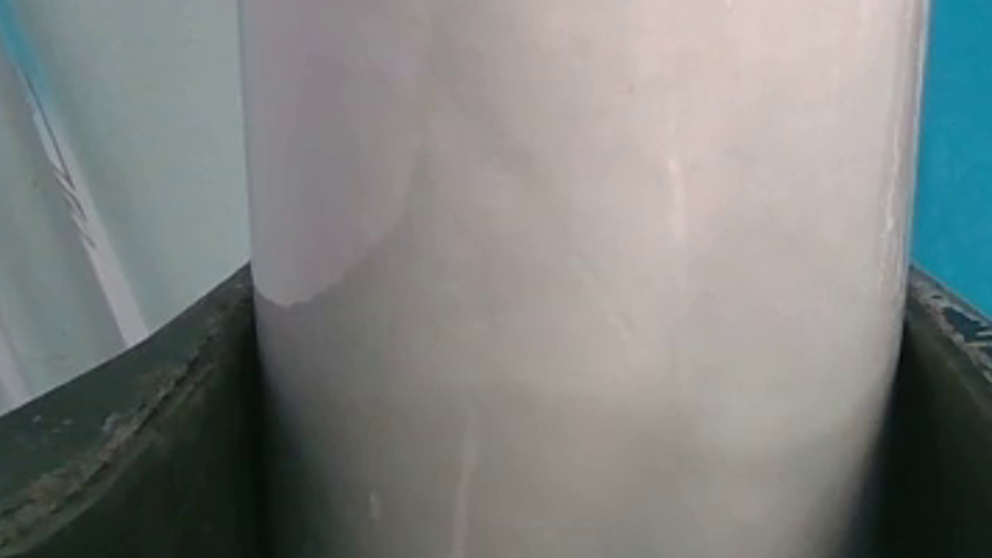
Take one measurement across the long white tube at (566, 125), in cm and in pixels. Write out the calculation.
True size ≈ 5.5 cm
Opposite edges: (249, 125), (912, 125)
Apparent size = 912 − 249 = 663 px
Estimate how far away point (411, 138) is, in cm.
8.9
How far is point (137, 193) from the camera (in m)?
0.356
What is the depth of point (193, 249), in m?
0.349
